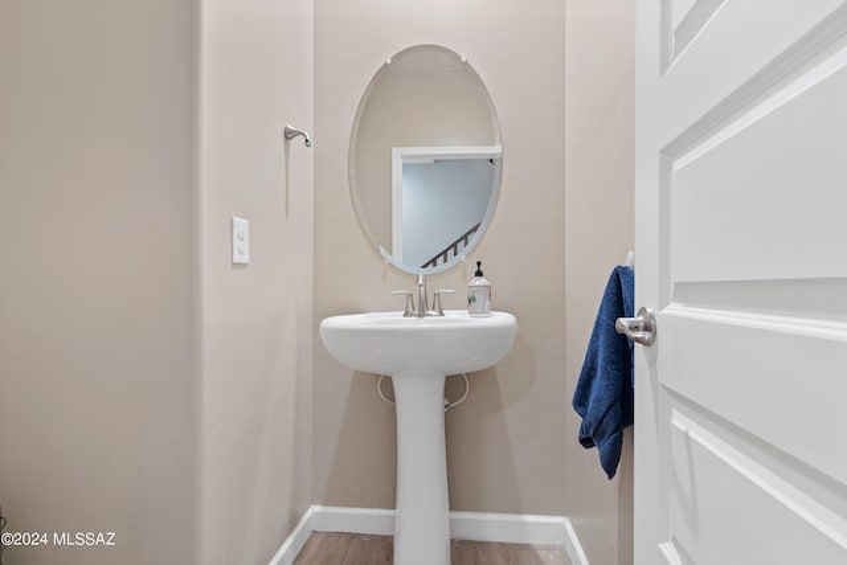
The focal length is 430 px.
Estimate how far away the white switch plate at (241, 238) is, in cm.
115.1
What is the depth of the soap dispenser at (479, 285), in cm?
150.0
